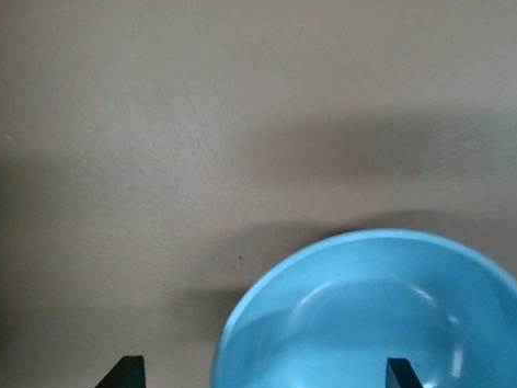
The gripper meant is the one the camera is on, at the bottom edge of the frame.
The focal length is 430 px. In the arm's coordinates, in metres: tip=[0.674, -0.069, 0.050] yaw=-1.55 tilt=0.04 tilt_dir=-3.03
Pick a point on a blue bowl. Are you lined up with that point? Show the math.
Blue bowl: at (367, 296)
Where the gripper would land: (269, 349)
Offset right in the image ≈ 0.046 m
Offset up in the image ≈ 0.023 m
Image right, in the arm's axes = (cos(yaw), sin(yaw)) = (cos(-1.55), sin(-1.55)) = (0.021, -1.000)
Image up, in the arm's axes = (-sin(yaw), cos(yaw)) = (1.000, 0.021)
Move = offset right × image right + offset up × image up = 0.046 × (0.021, -1.000) + 0.023 × (1.000, 0.021) = (0.024, -0.046) m
Target = tip + move = (0.674, -0.069) + (0.024, -0.046) = (0.698, -0.115) m
Distance to move = √(0.024² + (-0.046)²) = 0.052 m
Lined up (within 0.02 m)? 0.052 ≥ 0.02, so no
